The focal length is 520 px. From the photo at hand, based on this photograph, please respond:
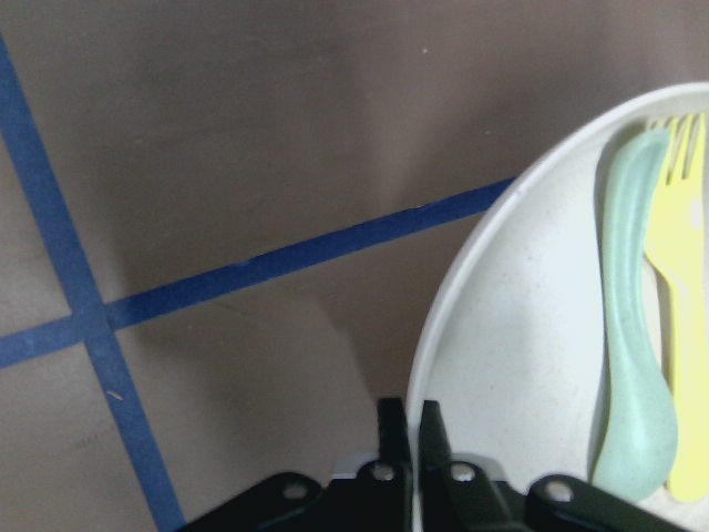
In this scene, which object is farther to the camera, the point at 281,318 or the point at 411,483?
the point at 281,318

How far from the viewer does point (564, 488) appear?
0.334 feet

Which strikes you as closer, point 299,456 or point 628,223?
point 628,223

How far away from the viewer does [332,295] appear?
0.698 feet

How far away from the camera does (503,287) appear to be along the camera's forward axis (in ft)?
0.612

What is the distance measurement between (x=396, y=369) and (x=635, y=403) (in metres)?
0.097

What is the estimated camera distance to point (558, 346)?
0.200 m

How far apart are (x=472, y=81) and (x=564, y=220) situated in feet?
0.241

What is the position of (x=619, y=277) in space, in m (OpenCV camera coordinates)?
(0.096, 0.005, 0.194)

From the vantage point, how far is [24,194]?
172 mm

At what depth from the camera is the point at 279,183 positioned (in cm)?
19.9

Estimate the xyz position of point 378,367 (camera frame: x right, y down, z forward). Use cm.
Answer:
(0.6, 4.5, 22.6)

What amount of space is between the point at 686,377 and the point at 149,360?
0.215 meters

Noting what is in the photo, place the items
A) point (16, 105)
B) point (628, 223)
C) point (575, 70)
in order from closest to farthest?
point (16, 105), point (628, 223), point (575, 70)

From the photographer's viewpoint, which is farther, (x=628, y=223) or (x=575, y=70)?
(x=575, y=70)

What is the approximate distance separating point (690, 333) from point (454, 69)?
0.474 feet

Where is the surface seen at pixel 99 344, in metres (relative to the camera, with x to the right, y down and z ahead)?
(-0.096, 0.029, 0.187)

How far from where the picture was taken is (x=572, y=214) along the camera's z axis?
187 millimetres

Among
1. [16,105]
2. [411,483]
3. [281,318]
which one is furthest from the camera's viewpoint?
[281,318]

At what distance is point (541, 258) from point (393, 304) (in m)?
0.065

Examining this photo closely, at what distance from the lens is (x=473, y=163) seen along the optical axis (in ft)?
0.738

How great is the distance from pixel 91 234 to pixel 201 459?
97 mm

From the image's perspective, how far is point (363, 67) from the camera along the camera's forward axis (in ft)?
0.662
